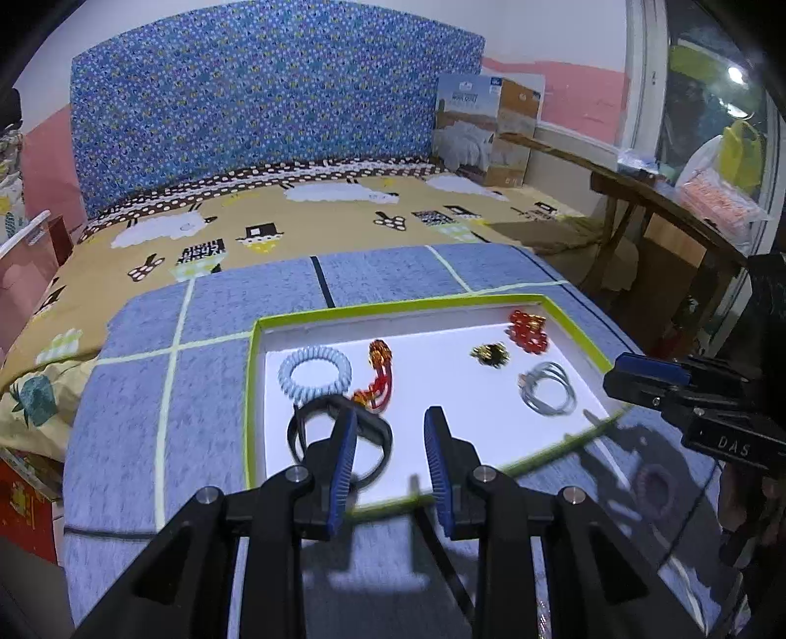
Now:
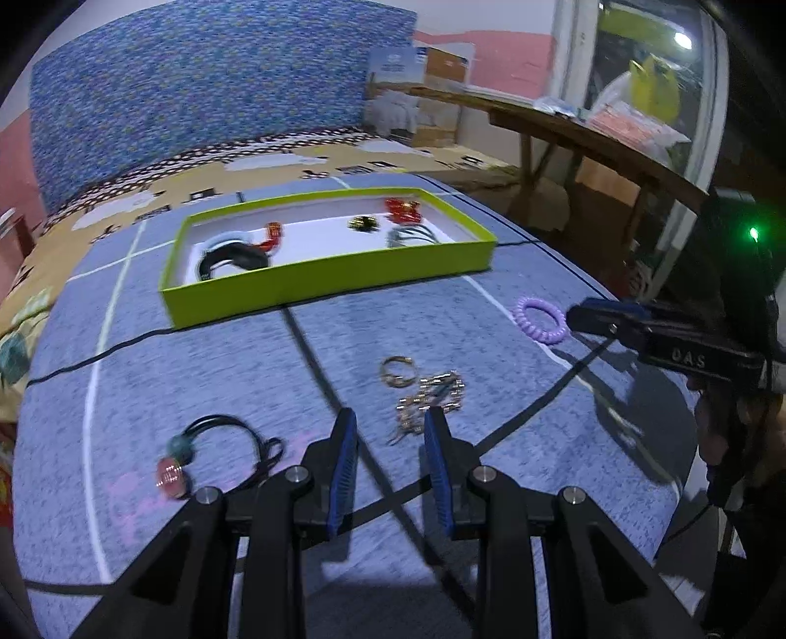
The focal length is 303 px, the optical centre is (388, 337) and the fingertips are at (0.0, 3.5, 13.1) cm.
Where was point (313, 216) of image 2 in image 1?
[423, 328]
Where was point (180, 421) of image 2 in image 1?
out of view
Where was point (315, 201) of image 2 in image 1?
[426, 311]
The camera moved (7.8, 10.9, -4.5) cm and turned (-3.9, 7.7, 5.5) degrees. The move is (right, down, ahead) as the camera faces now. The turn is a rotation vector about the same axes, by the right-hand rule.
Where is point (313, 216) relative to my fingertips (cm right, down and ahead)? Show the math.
Match in image 1: (423, 328)
Lens distortion: too large to triangulate
Depth ≈ 31.3 cm
Right of the camera ≈ -8.5 cm
Down from the camera ≈ -13.7 cm
From the fingertips = (right, down, depth) - fingertips = (-8.5, -13.7, 31.3) - (0.0, 3.5, 13.1) = (-8.5, -17.2, 18.2) cm
Between the fingers? no
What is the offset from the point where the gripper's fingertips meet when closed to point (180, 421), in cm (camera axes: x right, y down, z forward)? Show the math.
Match in image 1: out of view, so can't triangulate
Depth ≈ 13.1 cm
Right of the camera ≈ -11.3 cm
Down from the camera ≈ 4.6 cm
From the fingertips = (right, down, depth) - fingertips = (-11.3, 4.6, 13.1) - (0.0, 3.5, 13.1) = (-11.3, 1.1, 0.0) cm
Between the fingers? no
